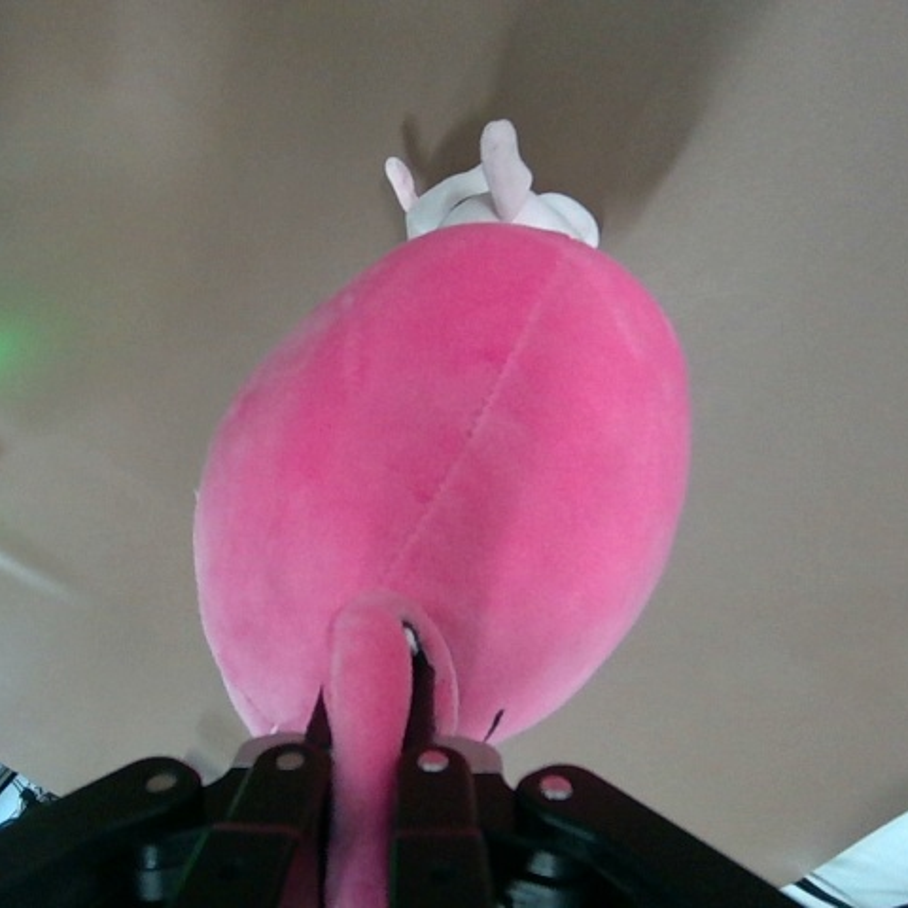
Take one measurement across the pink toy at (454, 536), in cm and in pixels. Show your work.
True size ≈ 11.1 cm
Edge pixels: (239, 397), (617, 642)
Apparent size = √((617 − 239)² + (642 − 397)²) = 450 px
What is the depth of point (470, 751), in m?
0.132
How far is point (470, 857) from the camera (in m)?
0.089
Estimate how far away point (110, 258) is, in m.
0.587
